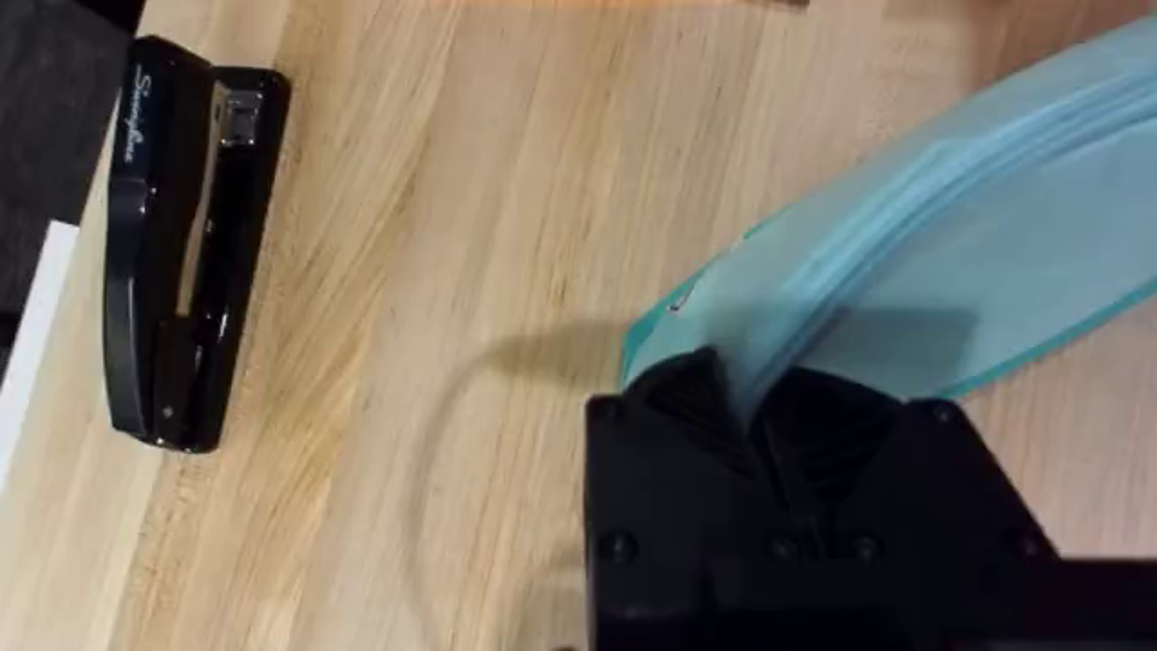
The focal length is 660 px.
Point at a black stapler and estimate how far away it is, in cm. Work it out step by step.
Location: (203, 111)
Edge pixels: (141, 438), (210, 66)
Size in pixels = sqrt((210 - 141)^2 + (438 - 66)^2) = 378 px
Real size ≈ 16.4 cm
Distance from the camera = focal length * real size / size in pixels = 660 * 16.4 / 378 = 28.6 cm
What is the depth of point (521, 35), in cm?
30.4
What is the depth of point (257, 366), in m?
0.315
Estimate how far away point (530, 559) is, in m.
0.276
